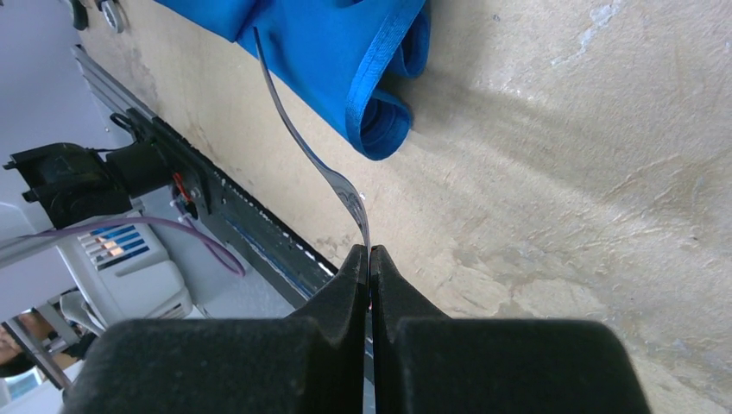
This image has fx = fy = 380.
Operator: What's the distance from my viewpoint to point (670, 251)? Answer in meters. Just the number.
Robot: 0.137
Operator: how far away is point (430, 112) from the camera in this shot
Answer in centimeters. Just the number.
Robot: 18.3
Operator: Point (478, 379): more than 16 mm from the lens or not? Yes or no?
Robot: Yes.
